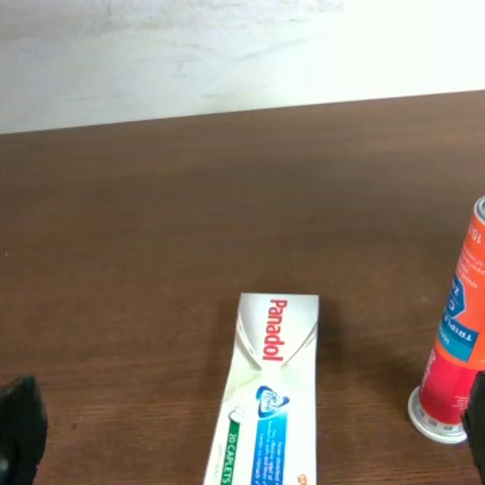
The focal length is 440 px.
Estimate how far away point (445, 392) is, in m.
0.208
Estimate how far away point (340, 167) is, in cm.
45.4
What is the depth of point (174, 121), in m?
0.579
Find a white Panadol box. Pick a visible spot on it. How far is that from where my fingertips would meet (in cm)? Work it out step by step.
Where the fingertips would meet: at (256, 398), depth ~ 9.5 cm
White Panadol box: at (263, 449), depth ~ 20.4 cm
Ahead = object depth - fingertip depth = 20.4 - 9.5 = 10.9 cm
Right of the fingertips ~ 0.2 cm
Down from the fingertips ~ 6.2 cm
Distance = sqrt(ahead**2 + right**2 + down**2) = sqrt(10.9**2 + 0.2**2 + 6.2**2) = 12.5 cm
